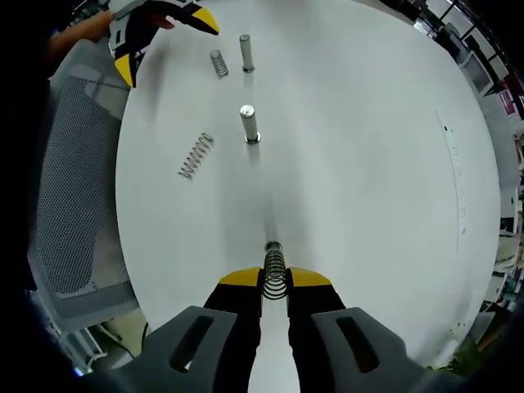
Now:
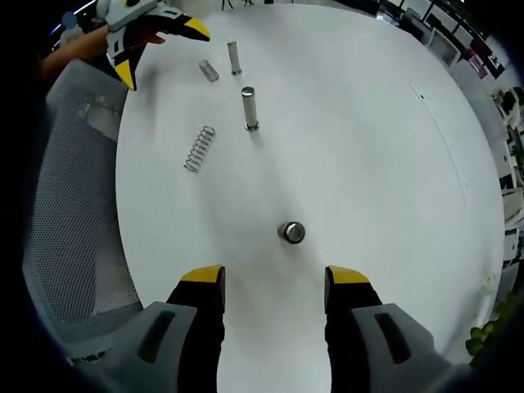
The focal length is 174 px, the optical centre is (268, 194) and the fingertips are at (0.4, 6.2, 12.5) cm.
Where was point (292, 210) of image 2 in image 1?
[282, 224]
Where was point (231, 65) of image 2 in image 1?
[243, 62]
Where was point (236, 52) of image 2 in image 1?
[249, 49]
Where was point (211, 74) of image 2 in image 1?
[221, 68]
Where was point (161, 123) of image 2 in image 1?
[163, 114]
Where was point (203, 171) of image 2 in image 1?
[197, 178]
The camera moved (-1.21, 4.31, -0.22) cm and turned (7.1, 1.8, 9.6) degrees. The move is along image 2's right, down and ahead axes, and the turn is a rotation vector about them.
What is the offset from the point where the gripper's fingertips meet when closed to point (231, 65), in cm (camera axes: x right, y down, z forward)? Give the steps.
Match in image 1: (243, 62)
Lens distortion: too large to triangulate
Depth by eye ≈ 19.3 cm
Right of the camera ≈ -5.3 cm
Down from the camera ≈ -18.2 cm
Offset = (right, down, depth) - fingertips = (-5.3, -18.2, 19.3) - (0.4, 6.2, 12.5) = (-5.7, -24.4, 6.8) cm
Would closing now pinch that exact spot? no
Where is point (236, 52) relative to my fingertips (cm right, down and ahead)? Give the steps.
Match in image 1: (249, 49)
Lens distortion: too large to triangulate
Depth by eye ≈ 16.9 cm
Right of the camera ≈ -4.2 cm
Down from the camera ≈ -18.6 cm
Offset = (right, down, depth) - fingertips = (-4.2, -18.6, 16.9) - (0.4, 6.2, 12.5) = (-4.6, -24.8, 4.4) cm
Would closing now pinch that exact spot? no
